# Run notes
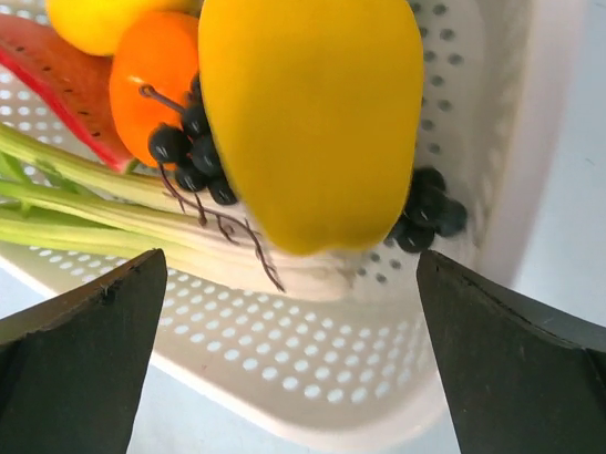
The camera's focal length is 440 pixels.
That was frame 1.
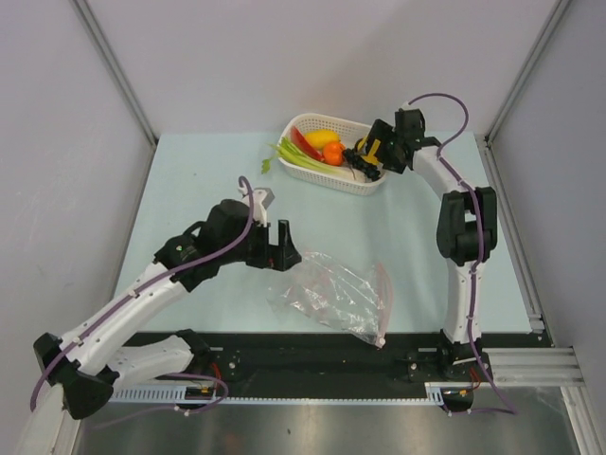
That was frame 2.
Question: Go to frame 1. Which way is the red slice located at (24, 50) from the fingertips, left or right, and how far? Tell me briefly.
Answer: About 6.7 inches left.

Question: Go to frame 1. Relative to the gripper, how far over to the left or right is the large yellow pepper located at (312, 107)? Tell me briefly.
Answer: Approximately 0.3 inches right.

